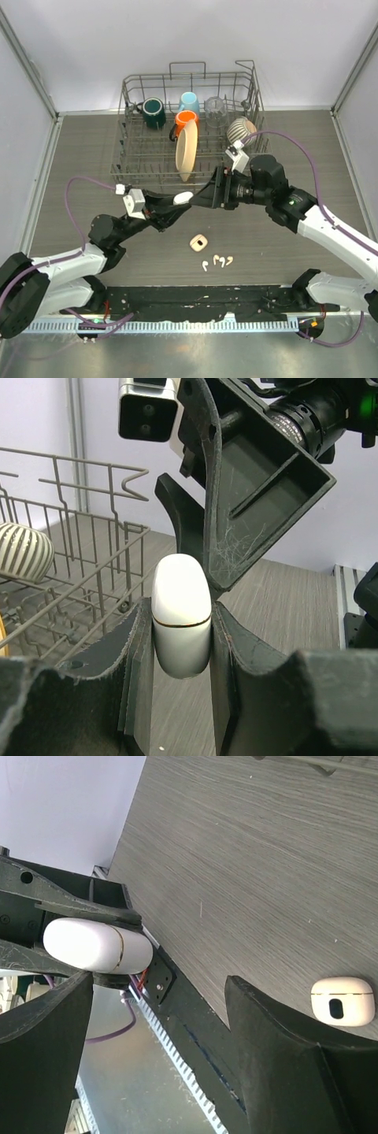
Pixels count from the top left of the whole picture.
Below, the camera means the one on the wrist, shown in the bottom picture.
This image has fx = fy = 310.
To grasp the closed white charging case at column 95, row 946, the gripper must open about 0.9 inches.
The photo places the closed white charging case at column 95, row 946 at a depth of 5.3 inches.
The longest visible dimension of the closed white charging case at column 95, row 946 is 2.2 inches.
